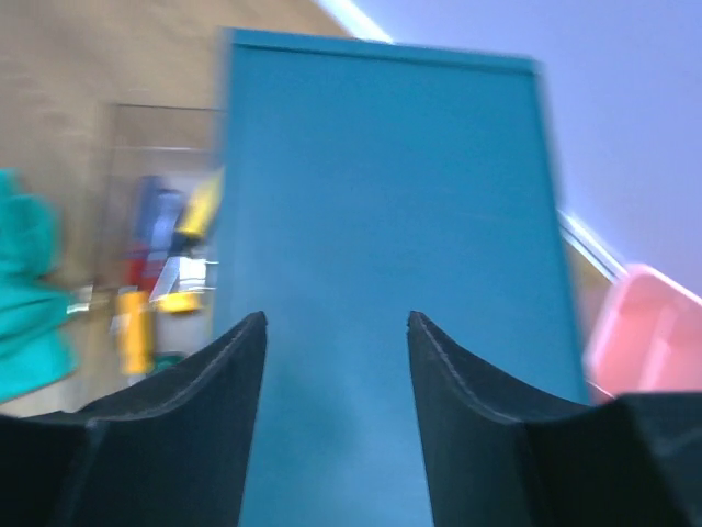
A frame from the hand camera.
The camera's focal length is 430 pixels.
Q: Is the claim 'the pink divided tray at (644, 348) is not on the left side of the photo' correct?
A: yes
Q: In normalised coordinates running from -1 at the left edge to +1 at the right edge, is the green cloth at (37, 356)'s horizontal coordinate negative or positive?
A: negative
